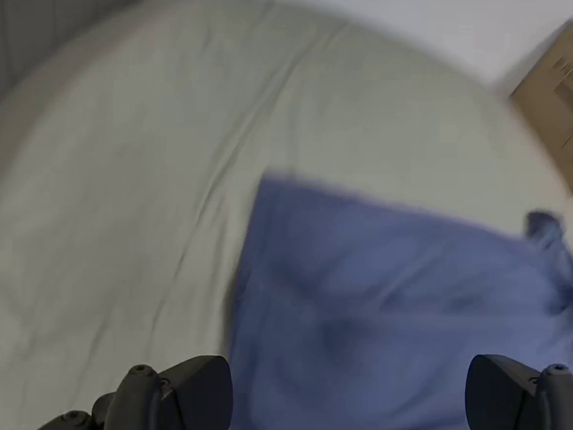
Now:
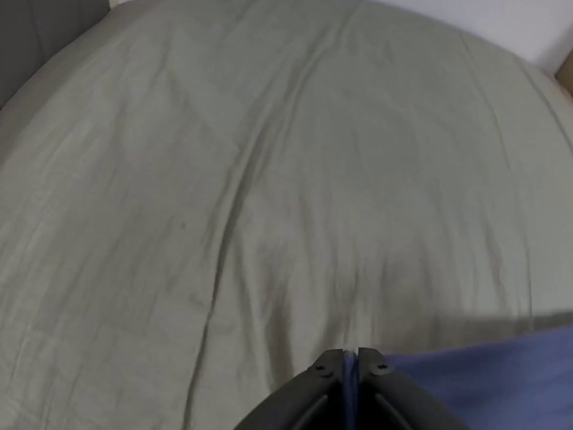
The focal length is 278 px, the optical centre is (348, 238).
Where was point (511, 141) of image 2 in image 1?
[441, 124]
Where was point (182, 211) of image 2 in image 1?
[231, 120]
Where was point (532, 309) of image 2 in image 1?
[436, 206]
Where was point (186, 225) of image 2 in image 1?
[233, 126]
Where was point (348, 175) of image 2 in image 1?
[325, 120]
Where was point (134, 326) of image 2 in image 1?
[196, 164]
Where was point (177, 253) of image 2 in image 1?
[228, 136]
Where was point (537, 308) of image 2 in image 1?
[440, 207]
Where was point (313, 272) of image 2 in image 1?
[300, 155]
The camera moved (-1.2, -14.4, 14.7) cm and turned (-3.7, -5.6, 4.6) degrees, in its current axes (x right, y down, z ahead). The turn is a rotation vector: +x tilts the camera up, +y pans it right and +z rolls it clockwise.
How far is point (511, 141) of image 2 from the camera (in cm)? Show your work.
In image 1: (441, 124)
Lens distortion: too large to triangulate
Estimated depth: about 33.8 cm
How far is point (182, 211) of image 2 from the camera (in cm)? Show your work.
In image 1: (231, 120)
Lens distortion: too large to triangulate
Estimated depth: about 18.1 cm
